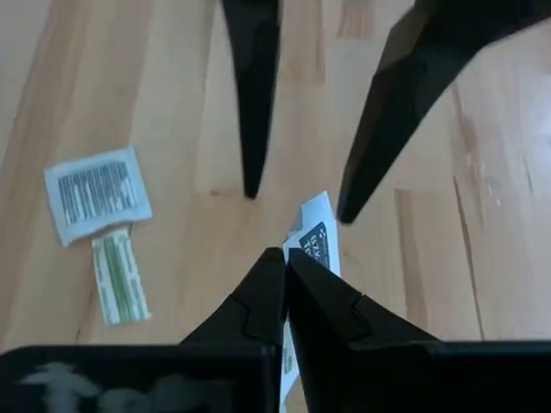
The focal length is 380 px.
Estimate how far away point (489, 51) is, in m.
0.301
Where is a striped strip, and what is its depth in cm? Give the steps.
Position in the image: (121, 275)
Edge pixels: (106, 234), (128, 322)
Span in the image = √((128 − 106)² + (322 − 234)²) = 91 px
Physical span ≈ 5.3 cm
Depth = focal length × physical span / span in the image = 380 × 5.3 / 91 = 22.1 cm
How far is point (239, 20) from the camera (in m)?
0.103
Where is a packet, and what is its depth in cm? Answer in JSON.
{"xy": [316, 220], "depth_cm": 12.8}
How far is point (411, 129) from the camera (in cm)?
10.6
